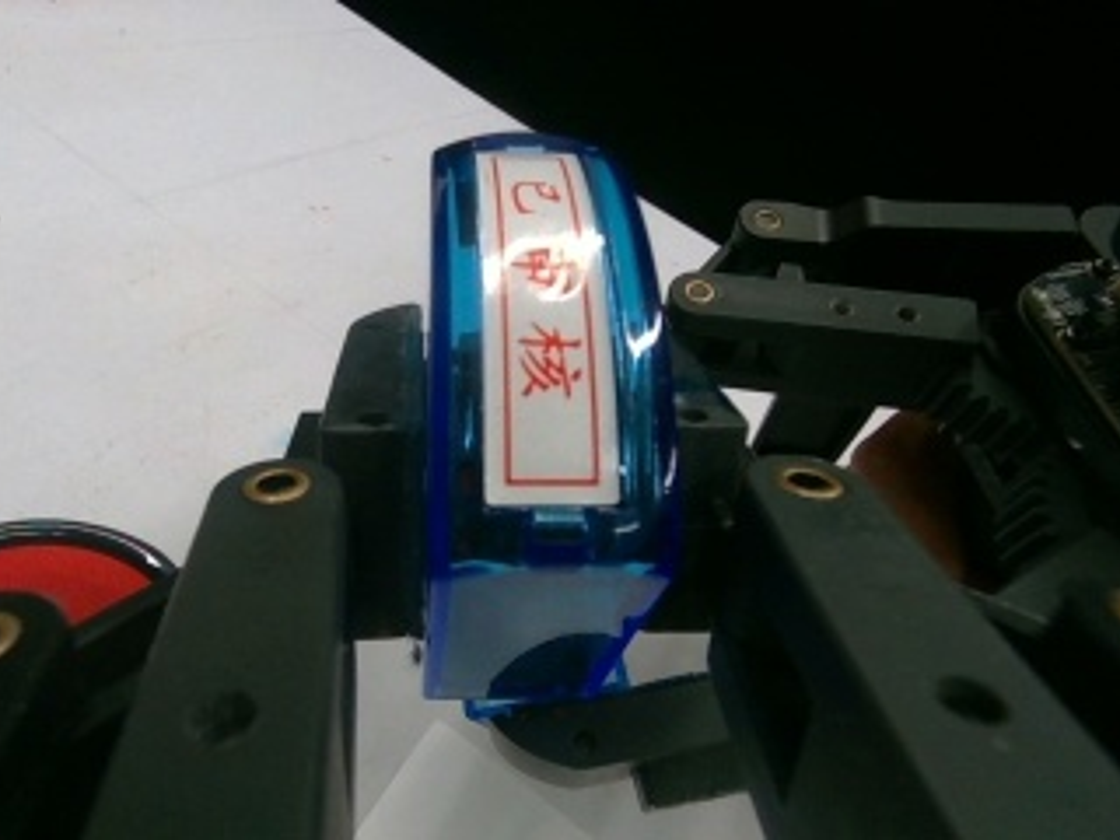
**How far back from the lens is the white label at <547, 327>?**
Roughly 8.2 centimeters from the viewpoint.

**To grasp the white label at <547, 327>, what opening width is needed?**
Best guess: 1.3 centimeters.

